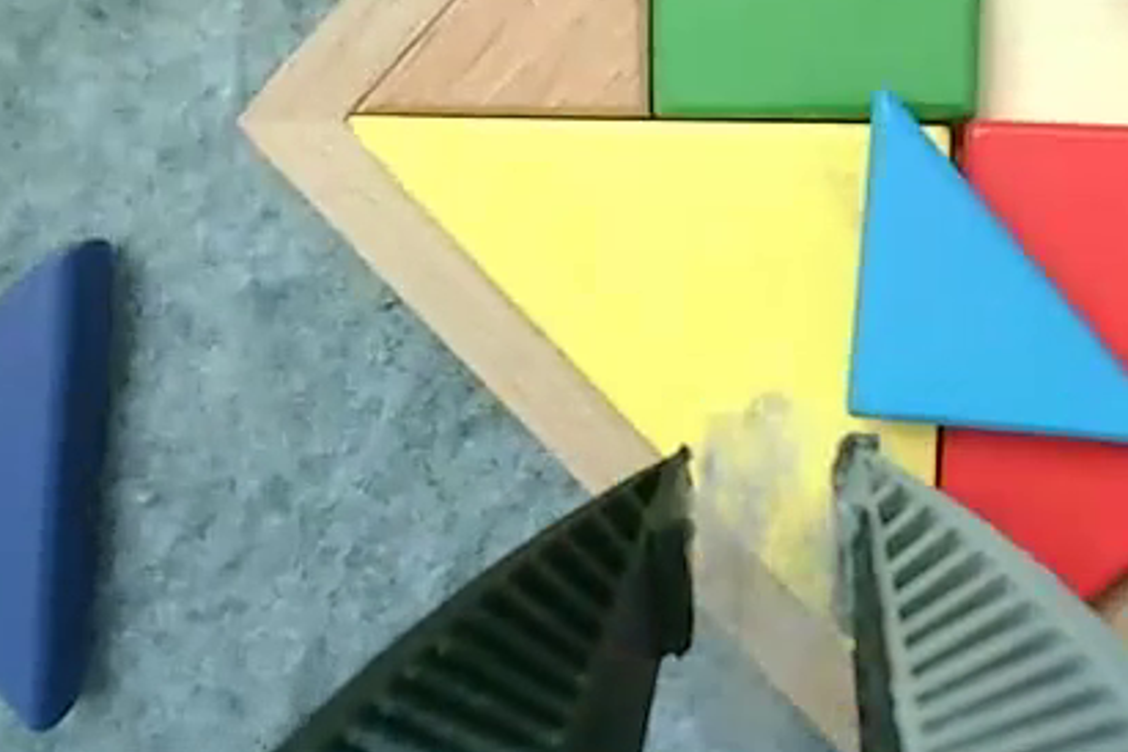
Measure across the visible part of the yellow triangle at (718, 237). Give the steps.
Real size ≈ 4.1 cm
Opposite edges: (580, 369), (838, 123)
Apparent size = √((838 - 580)² + (369 - 123)²) = 356 px
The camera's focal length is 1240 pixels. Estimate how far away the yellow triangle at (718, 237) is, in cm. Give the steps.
Depth = focal length · real size / apparent size = 1240 · 4.1 / 356 = 14.3 cm
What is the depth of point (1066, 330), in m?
0.13
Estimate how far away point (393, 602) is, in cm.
16.2
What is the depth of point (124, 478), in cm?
16.5
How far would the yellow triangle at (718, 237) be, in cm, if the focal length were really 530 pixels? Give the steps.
Depth = focal length · real size / apparent size = 530 · 4.1 / 356 = 6.1 cm
